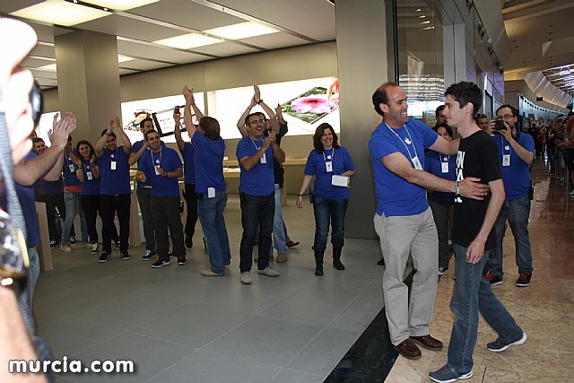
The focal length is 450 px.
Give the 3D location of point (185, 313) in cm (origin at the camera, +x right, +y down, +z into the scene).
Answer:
(-84, 100, 372)

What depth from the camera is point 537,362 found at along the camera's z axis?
260 cm

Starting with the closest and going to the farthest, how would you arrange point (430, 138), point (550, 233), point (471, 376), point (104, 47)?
point (471, 376)
point (430, 138)
point (550, 233)
point (104, 47)

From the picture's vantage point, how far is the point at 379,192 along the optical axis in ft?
9.26

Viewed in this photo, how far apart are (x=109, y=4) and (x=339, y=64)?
3.71 meters

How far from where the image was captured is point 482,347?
284 centimetres

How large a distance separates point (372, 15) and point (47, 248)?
5032mm

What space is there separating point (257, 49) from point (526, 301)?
9.21m

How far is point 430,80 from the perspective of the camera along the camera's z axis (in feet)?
21.8

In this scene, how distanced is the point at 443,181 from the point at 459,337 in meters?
0.82

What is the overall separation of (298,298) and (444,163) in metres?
1.86

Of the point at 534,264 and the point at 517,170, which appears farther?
the point at 534,264

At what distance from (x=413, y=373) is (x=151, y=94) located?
12.3m

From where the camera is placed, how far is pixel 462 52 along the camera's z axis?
28.1 ft

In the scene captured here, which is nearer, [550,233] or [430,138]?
[430,138]

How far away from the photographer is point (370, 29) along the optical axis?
19.7 ft

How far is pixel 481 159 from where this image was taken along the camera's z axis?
2238 mm

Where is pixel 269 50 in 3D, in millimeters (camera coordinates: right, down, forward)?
(-440, -3539, 11359)

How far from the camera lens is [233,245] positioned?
250 inches

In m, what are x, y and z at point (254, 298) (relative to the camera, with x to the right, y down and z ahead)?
(-0.29, 0.95, 4.03)

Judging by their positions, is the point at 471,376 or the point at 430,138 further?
the point at 430,138

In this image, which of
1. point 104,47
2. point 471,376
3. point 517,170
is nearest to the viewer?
point 471,376

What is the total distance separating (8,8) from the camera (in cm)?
665
